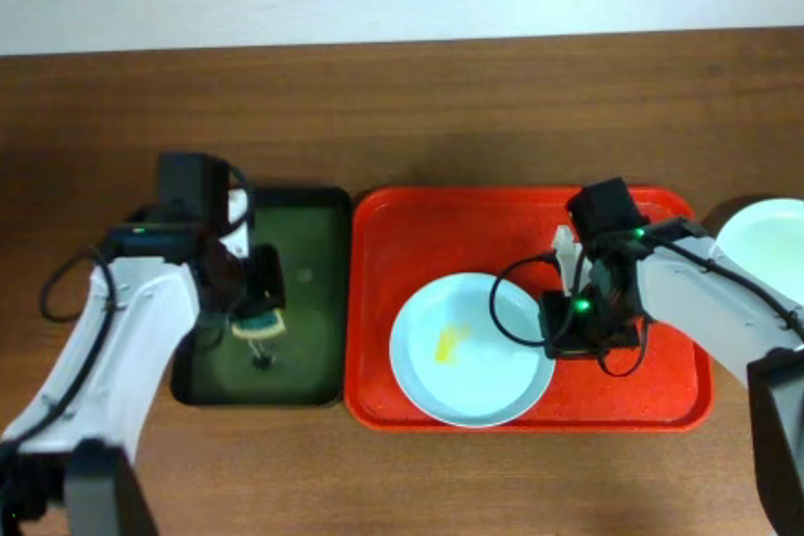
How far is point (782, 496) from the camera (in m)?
0.503
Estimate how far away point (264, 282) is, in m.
0.795
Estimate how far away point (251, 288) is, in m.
0.782
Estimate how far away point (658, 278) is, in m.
0.639
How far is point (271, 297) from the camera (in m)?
0.792
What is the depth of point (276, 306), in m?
0.791
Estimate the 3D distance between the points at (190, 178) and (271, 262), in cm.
13.7
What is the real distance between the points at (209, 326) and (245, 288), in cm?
6.9
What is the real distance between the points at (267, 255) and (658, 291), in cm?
37.0
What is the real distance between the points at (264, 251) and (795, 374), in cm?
50.1
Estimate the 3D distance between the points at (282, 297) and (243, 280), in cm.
4.6
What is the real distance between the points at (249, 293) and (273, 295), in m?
0.023
